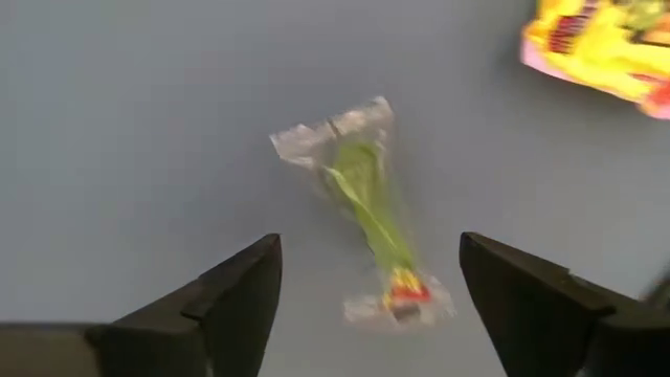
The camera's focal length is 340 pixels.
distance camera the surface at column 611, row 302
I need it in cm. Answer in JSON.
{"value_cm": 6.2}
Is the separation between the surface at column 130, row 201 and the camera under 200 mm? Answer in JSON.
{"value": true}
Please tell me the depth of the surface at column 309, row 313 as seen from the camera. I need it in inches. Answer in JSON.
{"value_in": 5.2}
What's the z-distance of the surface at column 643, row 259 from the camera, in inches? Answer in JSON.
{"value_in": 6.2}
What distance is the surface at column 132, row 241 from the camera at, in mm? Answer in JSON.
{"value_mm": 110}
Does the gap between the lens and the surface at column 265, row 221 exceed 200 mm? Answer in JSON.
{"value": false}
